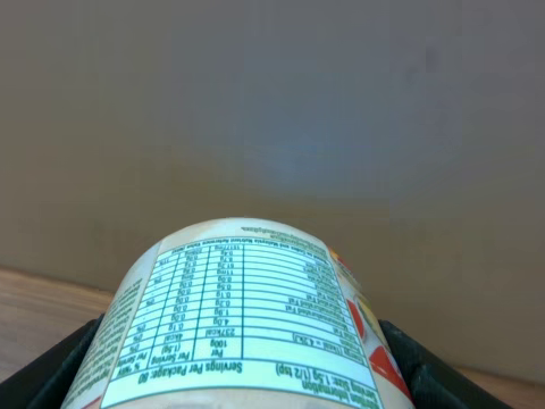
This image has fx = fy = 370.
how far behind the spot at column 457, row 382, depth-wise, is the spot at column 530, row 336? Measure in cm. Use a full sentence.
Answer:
Along the optical axis, the spot at column 530, row 336 is offset behind the spot at column 457, row 382 by 18.4 centimetres.
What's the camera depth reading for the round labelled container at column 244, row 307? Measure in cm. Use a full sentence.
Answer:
The distance from the camera to the round labelled container at column 244, row 307 is 6.7 centimetres.
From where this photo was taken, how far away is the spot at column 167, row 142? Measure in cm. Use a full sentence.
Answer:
The distance between the lens and the spot at column 167, row 142 is 19.9 centimetres.
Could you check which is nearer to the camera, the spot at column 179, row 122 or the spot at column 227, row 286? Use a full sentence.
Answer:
Of the spot at column 179, row 122 and the spot at column 227, row 286, the lower depth value goes to the spot at column 227, row 286.
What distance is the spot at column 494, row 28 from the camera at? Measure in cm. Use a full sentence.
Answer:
From where the picture was taken, the spot at column 494, row 28 is about 15.1 centimetres away.
